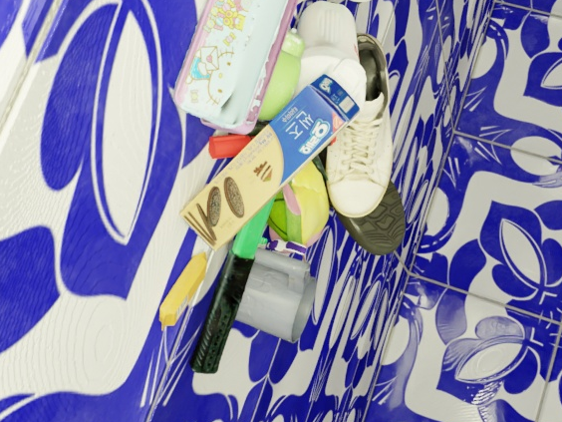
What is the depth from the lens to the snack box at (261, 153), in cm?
92.1
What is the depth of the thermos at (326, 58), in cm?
104.4
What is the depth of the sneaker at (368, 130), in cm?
116.7
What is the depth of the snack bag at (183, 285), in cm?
97.6
